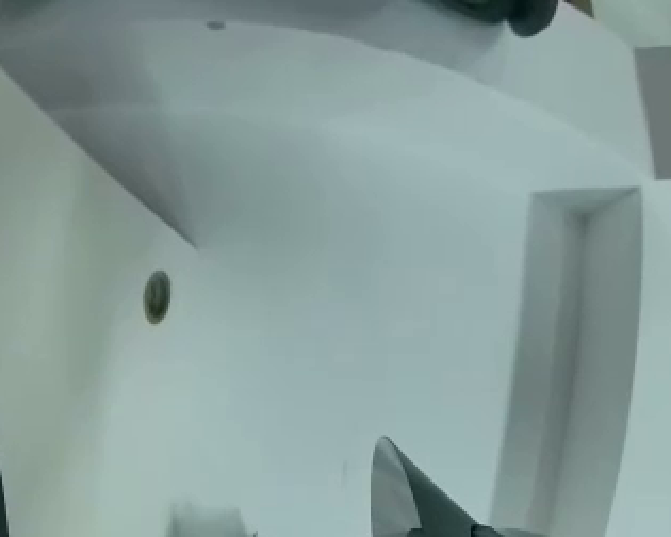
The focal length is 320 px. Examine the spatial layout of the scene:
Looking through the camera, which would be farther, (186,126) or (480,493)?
(186,126)

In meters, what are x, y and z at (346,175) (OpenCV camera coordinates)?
(0.014, -0.157, 0.573)

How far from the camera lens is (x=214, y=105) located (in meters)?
0.587

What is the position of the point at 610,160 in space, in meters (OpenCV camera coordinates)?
(0.444, -0.223, 0.440)

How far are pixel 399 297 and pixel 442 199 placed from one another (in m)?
0.200

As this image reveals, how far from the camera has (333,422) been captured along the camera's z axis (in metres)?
0.466

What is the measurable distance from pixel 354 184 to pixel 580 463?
2.141 ft

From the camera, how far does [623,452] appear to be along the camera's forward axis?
31.2 centimetres

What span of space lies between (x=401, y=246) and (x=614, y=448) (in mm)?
506

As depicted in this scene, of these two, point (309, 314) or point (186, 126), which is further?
point (186, 126)

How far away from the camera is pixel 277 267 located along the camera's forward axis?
1.723ft

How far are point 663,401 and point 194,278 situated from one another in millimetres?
786

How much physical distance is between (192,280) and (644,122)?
85.7 cm

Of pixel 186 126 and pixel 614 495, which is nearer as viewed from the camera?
pixel 614 495

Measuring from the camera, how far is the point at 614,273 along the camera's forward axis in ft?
1.516

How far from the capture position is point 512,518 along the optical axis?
41.8cm

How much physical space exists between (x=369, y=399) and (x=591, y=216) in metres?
0.601

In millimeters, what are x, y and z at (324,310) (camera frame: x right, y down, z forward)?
(-18, 63, 511)

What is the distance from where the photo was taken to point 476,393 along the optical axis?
0.484 m

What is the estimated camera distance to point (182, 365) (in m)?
0.477

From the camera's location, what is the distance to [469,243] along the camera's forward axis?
555 mm
